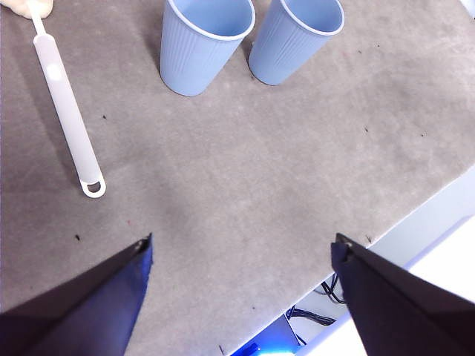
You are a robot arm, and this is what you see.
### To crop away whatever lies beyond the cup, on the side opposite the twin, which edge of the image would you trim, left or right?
right

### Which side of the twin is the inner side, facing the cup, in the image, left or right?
right

